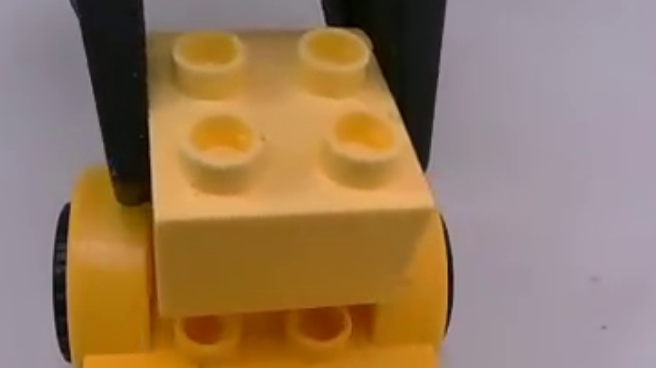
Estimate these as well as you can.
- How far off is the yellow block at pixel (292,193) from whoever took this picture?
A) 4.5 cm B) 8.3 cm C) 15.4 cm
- B
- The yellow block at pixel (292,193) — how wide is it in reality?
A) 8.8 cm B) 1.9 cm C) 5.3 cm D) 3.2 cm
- D
